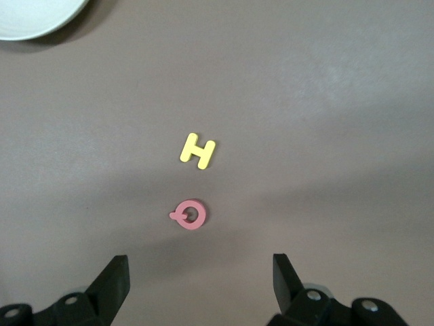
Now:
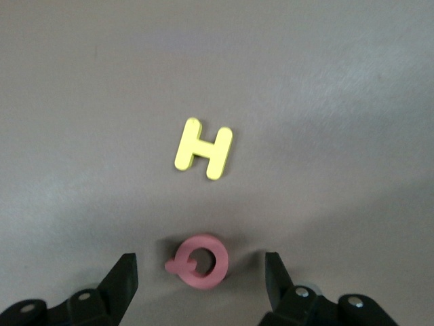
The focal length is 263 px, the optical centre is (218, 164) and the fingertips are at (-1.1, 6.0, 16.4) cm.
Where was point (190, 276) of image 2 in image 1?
[184, 222]
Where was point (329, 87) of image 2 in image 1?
[275, 122]
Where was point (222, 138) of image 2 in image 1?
[209, 146]
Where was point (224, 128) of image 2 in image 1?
[210, 140]
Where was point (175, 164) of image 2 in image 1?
[180, 158]
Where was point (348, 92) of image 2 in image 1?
[285, 125]
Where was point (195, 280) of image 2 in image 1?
[186, 224]
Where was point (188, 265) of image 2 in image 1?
[182, 216]
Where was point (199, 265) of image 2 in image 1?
[189, 216]
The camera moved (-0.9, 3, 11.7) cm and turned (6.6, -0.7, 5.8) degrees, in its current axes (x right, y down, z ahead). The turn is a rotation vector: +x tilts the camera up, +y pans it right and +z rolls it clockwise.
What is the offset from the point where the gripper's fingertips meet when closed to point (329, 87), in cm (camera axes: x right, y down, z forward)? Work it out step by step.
Same point in image 1: (275, 122)
Lens distortion: small
With the camera's turn undone = (275, 122) rotated by (-6.6, 0.7, -5.8) degrees = (275, 147)
Disparity in y = 147 - 87 = 60 px
Pixels from centre = 147 - 164 = -17 px
Depth = (focal length * move down - pixels from centre * move ahead) / disparity = (263 * 3 - (-17) * 11.7) / 60 = (789 - (-198.9)) / 60 = 987.9 / 60 = 16.5 cm
Right of the camera = (x - centre x) * depth / focal length = (329 - 218) * 16.5 / 263 = 7.0 cm
Down from the camera = (y - centre y) * depth / focal length = (87 - 164) * 16.5 / 263 = -4.8 cm
From the fingertips = (right, down, depth) - fingertips = (7.0, -4.8, 16.5) - (-1.1, 6.0, 16.4) = (8.1, -10.8, 0.1) cm
Between the fingers? no
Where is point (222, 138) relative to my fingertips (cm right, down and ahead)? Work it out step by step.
Same point in image 1: (209, 146)
Lens distortion: small
With the camera's turn undone = (209, 146) rotated by (-6.6, 0.7, -5.8) degrees = (212, 177)
Disparity in y = 177 - 138 = 39 px
Pixels from centre = 177 - 164 = 13 px
Depth = (focal length * move down - pixels from centre * move ahead) / disparity = (263 * 3 - 13 * 11.7) / 39 = (789 - 152.1) / 39 = 636.9 / 39 = 16.3 cm
Right of the camera = (x - centre x) * depth / focal length = (222 - 218) * 16.3 / 263 = 0.2 cm
Down from the camera = (y - centre y) * depth / focal length = (138 - 164) * 16.3 / 263 = -1.6 cm
From the fingertips = (right, down, depth) - fingertips = (0.2, -1.6, 16.3) - (-1.1, 6.0, 16.4) = (1.3, -7.6, -0.1) cm
Between the fingers? no
